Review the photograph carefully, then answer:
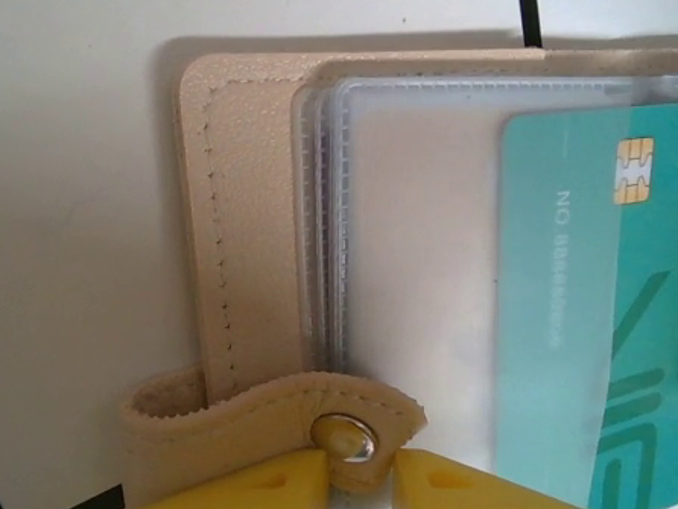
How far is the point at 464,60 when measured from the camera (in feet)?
0.298

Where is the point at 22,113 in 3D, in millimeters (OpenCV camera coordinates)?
(-36, -16, 68)

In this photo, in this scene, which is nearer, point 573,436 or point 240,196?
point 240,196

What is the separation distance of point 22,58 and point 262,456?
0.189 feet

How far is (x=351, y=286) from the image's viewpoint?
3.33 inches

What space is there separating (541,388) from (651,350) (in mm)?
27

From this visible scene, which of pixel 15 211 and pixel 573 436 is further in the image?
pixel 573 436

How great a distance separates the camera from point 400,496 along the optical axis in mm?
82

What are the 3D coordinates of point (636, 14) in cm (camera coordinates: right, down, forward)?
(5.4, -4.4, 10.8)

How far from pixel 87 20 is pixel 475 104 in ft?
0.170

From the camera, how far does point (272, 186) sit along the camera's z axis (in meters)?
0.079

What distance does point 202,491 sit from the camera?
0.250ft

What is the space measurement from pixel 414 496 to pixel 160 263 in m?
0.044

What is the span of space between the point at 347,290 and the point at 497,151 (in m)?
0.031

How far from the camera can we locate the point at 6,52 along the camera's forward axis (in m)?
0.066

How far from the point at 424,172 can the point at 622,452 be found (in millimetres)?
73

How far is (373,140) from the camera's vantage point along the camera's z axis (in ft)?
0.266

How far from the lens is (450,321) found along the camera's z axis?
93 millimetres

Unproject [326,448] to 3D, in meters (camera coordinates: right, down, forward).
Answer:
(-0.002, 0.028, 0.085)

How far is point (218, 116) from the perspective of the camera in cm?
7.5

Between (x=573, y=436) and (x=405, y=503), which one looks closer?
(x=405, y=503)
